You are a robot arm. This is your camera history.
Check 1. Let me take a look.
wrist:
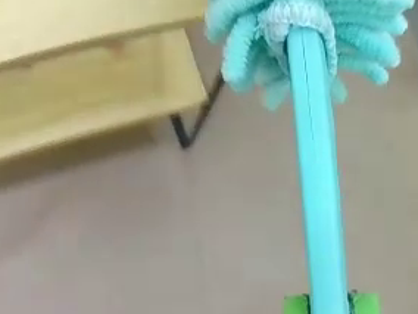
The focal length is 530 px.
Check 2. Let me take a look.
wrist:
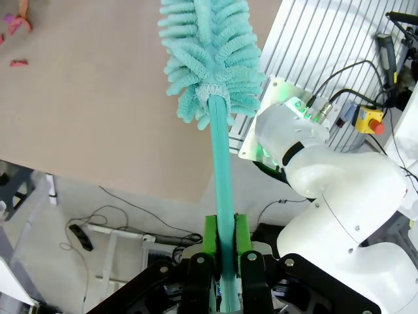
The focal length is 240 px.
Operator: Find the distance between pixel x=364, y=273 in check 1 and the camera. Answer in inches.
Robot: 26.7 inches.
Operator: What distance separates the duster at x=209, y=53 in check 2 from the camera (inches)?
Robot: 5.2 inches.
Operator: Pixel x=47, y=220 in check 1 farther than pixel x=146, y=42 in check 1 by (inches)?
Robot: 3.7 inches.
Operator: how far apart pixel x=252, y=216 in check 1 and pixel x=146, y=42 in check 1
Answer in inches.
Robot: 10.5 inches.
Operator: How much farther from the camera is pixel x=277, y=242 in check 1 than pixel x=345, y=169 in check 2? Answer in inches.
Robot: 13.1 inches.
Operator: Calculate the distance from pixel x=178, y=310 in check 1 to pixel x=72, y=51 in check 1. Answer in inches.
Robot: 15.3 inches.
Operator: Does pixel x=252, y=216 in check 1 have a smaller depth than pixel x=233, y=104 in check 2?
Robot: No.
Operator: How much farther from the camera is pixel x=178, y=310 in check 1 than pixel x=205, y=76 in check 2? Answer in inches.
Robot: 19.3 inches.
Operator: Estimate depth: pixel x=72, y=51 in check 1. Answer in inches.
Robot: 12.7 inches.
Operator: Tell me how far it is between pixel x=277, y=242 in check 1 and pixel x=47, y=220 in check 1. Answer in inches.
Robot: 11.2 inches.
